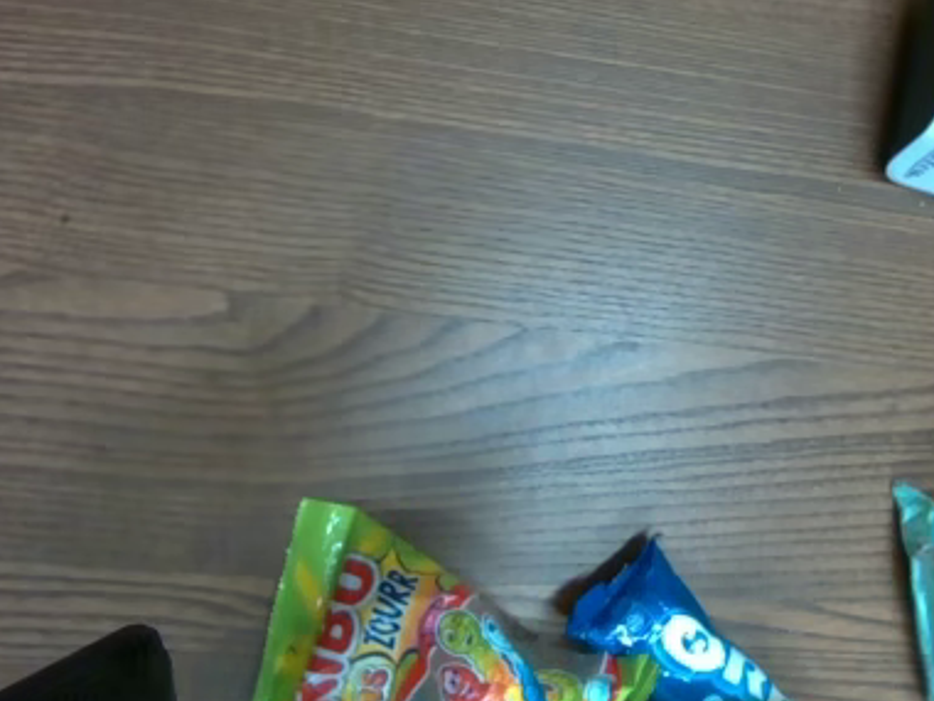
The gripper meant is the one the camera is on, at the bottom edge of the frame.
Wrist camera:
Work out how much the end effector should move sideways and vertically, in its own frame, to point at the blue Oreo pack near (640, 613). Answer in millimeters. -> Right 26 millimeters; down 168 millimeters
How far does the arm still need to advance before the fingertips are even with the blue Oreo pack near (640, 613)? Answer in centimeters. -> 20.0 centimeters
